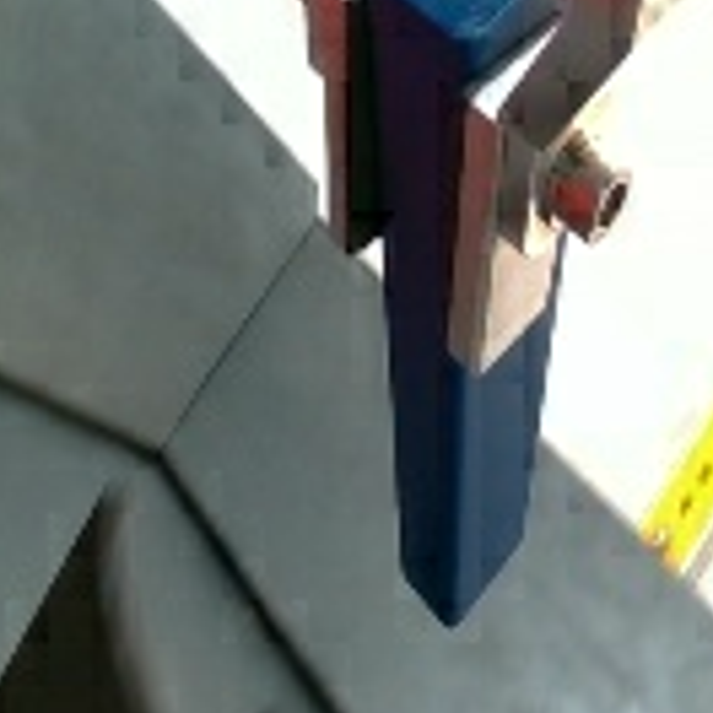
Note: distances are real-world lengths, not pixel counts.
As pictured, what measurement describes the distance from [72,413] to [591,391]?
388 mm

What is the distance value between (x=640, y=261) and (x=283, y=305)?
0.944 ft

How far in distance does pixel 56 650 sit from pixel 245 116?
0.44m

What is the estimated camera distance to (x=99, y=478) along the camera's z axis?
417 mm

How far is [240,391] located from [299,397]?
1.44 inches

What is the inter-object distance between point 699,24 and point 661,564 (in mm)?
393

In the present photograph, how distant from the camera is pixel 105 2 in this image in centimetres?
48.1

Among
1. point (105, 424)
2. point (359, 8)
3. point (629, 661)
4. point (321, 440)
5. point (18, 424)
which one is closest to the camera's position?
point (359, 8)

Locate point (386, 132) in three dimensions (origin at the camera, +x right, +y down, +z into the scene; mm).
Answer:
(5, -26, 135)

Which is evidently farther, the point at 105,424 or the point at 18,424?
the point at 105,424

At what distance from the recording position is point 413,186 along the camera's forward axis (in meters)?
0.14

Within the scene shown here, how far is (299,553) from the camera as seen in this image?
44.8 cm

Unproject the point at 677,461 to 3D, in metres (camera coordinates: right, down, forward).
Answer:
(0.228, 0.056, 0.591)

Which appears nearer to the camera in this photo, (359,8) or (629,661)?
(359,8)

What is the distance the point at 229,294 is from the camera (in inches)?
21.68

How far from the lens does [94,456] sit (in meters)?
0.43

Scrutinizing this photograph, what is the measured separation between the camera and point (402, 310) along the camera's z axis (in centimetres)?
15.9

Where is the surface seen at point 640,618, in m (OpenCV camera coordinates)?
(0.151, 0.104, 0.439)

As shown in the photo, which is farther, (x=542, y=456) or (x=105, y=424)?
(x=542, y=456)

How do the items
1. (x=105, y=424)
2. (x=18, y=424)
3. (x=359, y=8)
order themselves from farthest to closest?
(x=105, y=424)
(x=18, y=424)
(x=359, y=8)

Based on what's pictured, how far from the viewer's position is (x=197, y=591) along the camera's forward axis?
399 mm

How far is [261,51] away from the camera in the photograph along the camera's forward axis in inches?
34.57

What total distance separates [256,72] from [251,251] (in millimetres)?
338
